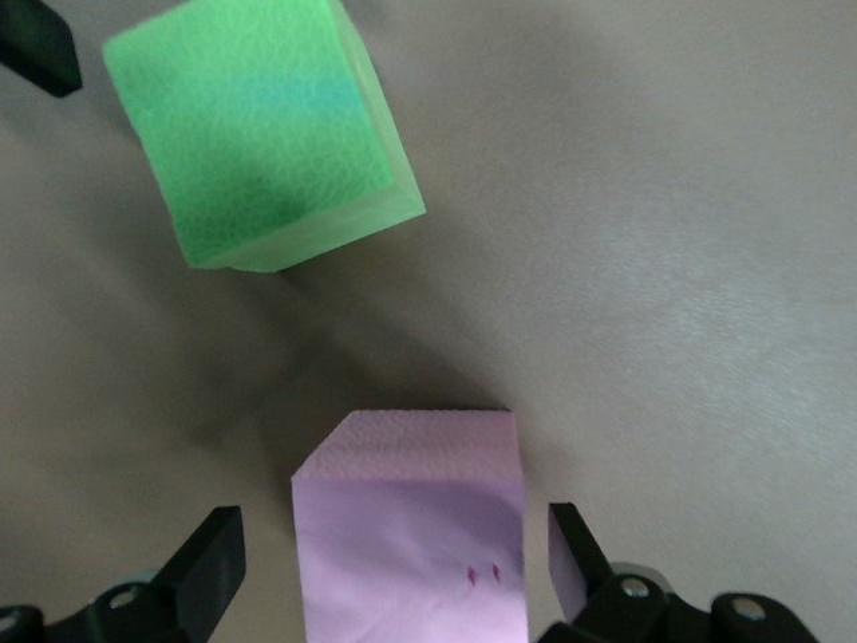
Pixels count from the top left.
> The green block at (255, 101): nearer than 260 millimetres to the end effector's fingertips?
yep
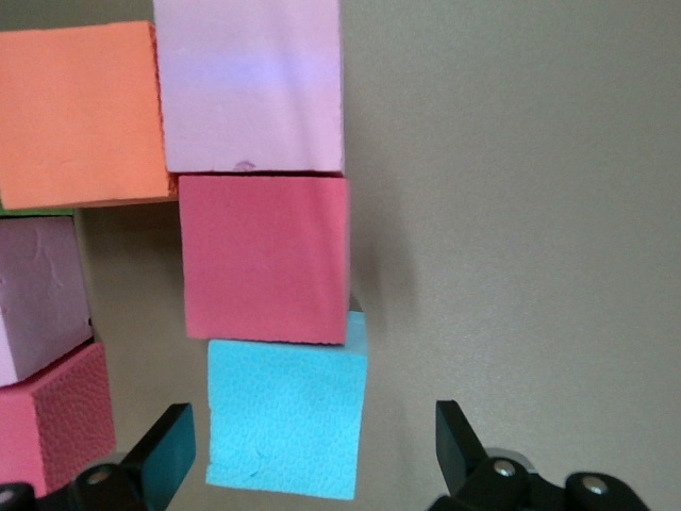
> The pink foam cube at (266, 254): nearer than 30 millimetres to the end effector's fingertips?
nope
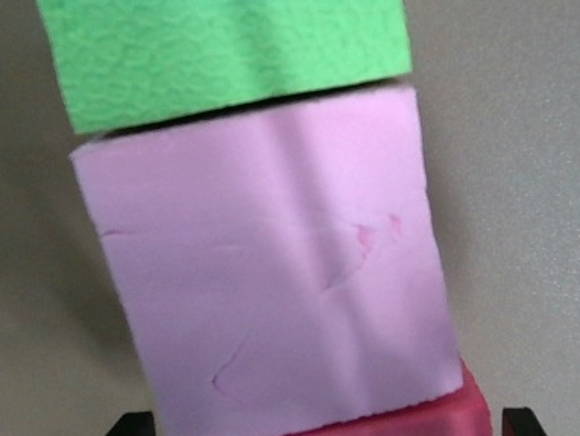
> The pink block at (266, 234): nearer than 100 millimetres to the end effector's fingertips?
yep
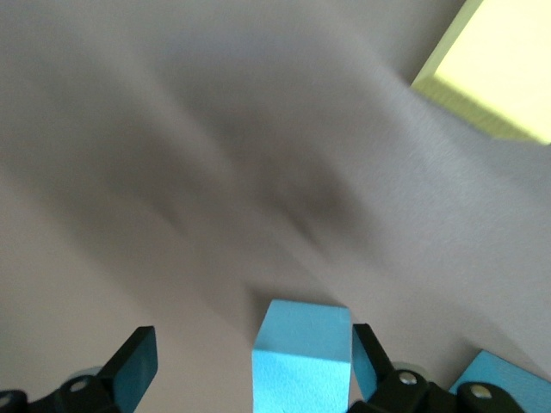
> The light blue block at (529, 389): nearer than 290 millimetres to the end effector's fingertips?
yep
